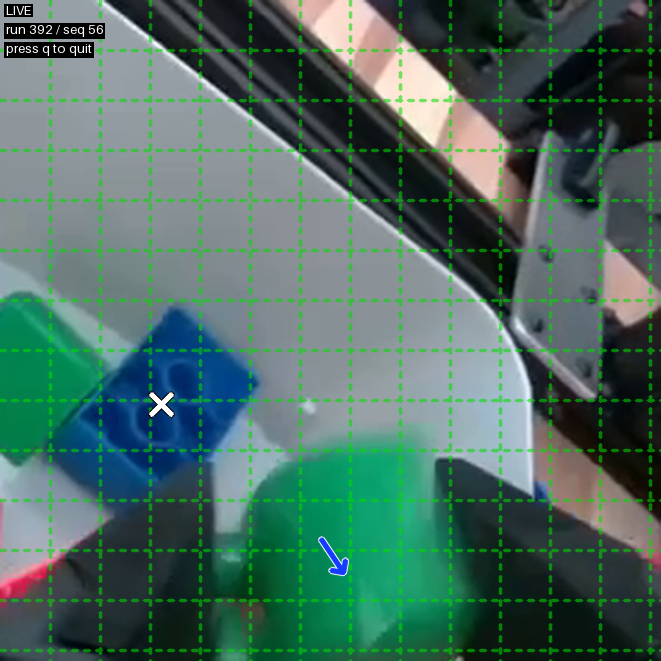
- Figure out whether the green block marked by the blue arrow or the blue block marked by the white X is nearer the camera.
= green block
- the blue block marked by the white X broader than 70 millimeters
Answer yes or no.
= no
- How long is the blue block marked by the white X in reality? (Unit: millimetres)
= 51
